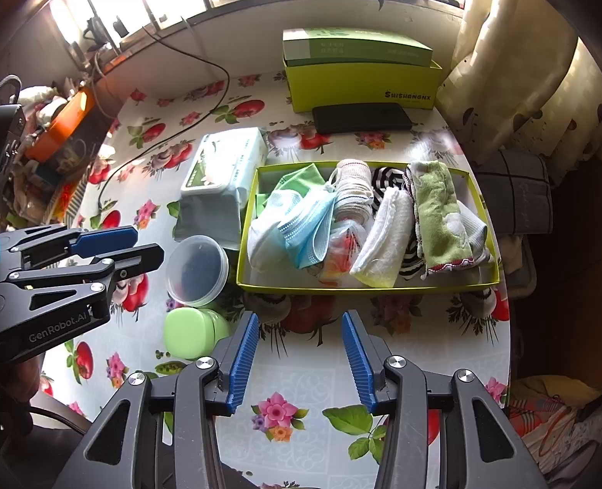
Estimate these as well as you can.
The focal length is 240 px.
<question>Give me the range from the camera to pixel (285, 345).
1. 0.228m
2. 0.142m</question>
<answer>1</answer>
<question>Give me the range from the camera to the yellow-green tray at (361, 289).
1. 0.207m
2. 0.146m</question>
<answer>1</answer>
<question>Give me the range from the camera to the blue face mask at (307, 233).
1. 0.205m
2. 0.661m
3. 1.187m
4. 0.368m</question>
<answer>1</answer>
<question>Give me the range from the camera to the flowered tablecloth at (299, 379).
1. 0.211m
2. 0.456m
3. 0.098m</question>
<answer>1</answer>
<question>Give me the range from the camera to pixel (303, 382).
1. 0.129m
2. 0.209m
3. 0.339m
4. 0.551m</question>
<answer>2</answer>
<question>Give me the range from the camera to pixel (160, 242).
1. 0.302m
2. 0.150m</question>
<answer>1</answer>
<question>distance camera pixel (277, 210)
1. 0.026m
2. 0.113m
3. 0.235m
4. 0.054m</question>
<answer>3</answer>
